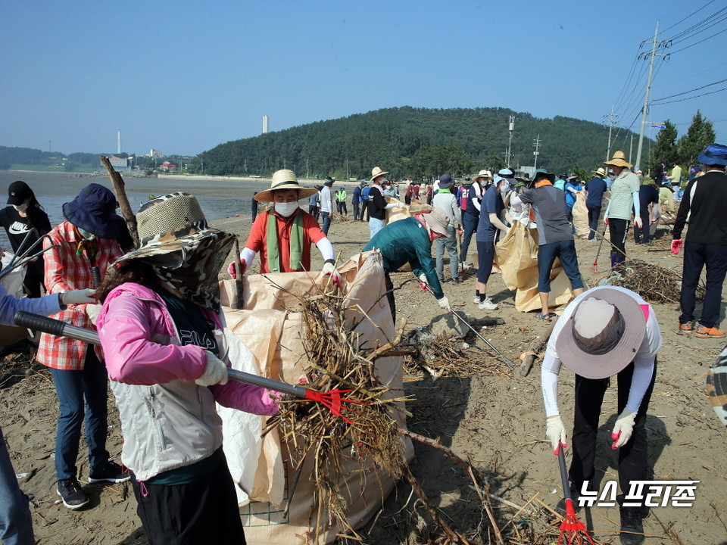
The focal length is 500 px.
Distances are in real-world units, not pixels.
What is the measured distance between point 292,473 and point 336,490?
0.26 metres

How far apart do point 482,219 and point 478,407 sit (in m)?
3.58

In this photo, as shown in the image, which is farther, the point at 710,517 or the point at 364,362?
the point at 710,517

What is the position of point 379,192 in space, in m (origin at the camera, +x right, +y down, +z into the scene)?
(0.29, -1.50, 9.46)

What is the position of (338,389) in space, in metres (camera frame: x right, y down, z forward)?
(-0.11, 0.53, 2.26)

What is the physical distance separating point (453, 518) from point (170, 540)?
1800 millimetres

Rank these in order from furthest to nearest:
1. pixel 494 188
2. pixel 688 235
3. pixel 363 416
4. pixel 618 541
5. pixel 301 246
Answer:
1. pixel 494 188
2. pixel 688 235
3. pixel 301 246
4. pixel 618 541
5. pixel 363 416

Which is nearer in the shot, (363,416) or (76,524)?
(363,416)

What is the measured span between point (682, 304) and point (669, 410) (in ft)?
6.21

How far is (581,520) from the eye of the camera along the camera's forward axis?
299cm

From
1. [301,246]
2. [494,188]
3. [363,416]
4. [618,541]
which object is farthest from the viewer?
[494,188]

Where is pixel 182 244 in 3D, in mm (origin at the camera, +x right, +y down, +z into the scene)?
(-605, -95, 1684)

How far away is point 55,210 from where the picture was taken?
2580 centimetres

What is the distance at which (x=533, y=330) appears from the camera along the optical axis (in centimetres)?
600

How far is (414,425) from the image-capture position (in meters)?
3.91

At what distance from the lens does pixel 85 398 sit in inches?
128

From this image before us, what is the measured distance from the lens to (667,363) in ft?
15.7

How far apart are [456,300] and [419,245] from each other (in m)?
2.96

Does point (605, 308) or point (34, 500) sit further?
point (34, 500)

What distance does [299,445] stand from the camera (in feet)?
8.43

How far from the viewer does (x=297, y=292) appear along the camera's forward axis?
3301 millimetres

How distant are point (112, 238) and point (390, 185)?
59.5ft

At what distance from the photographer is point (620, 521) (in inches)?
116
